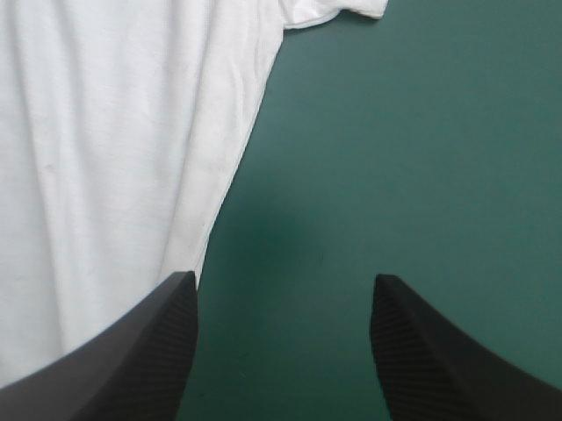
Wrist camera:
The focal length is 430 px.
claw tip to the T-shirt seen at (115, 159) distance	16.6 cm
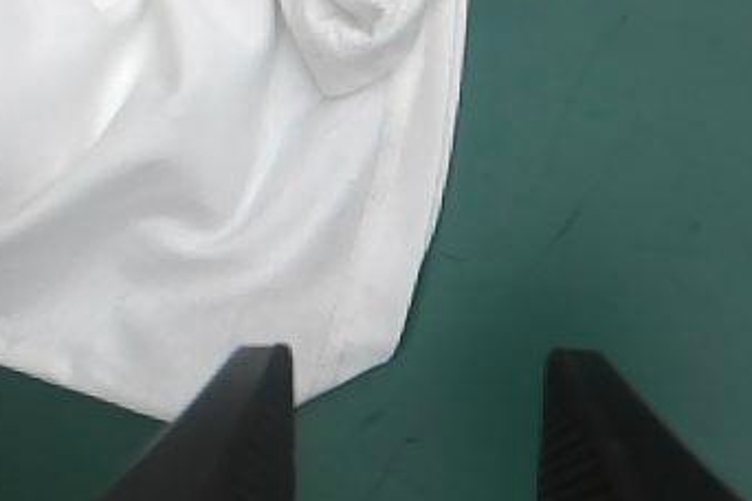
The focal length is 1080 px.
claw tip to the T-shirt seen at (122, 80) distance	24.9 cm
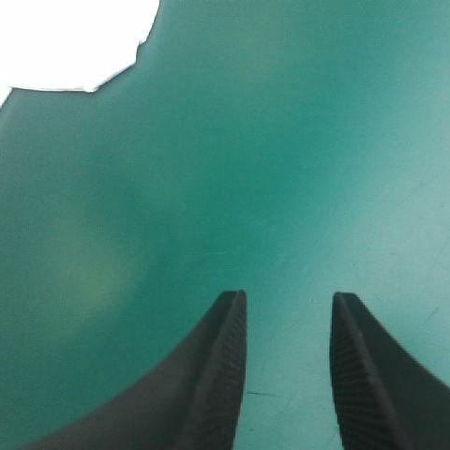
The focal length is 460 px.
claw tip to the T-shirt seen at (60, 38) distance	44.7 cm
